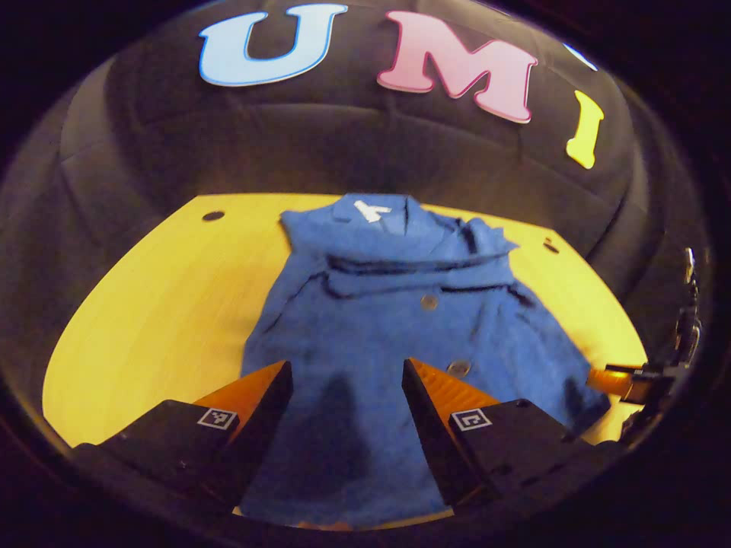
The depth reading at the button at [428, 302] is 25 cm.
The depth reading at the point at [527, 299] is 24 cm.
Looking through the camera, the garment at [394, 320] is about 23 cm away.
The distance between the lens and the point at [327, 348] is 20 cm.
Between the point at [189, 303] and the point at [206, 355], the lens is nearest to the point at [206, 355].
